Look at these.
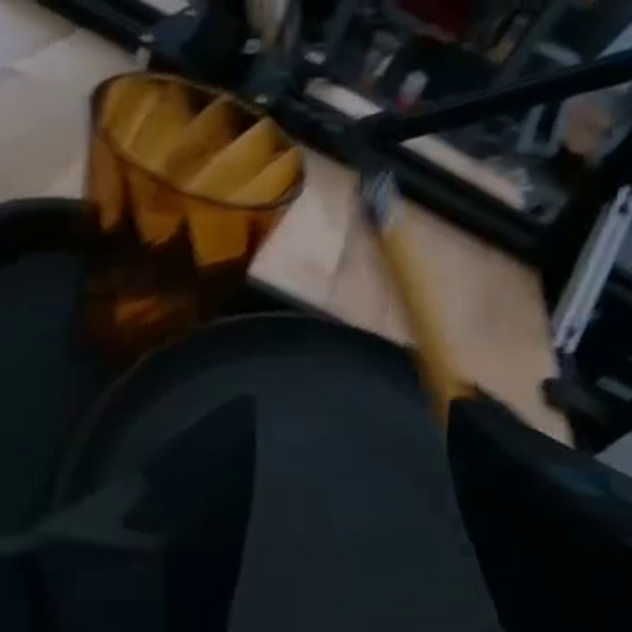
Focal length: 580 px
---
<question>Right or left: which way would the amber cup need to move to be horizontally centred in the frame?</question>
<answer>Right.</answer>
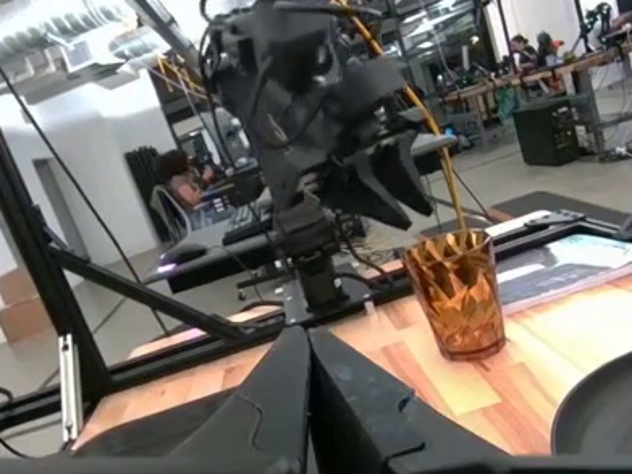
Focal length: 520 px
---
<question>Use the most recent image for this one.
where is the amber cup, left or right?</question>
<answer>Right.</answer>
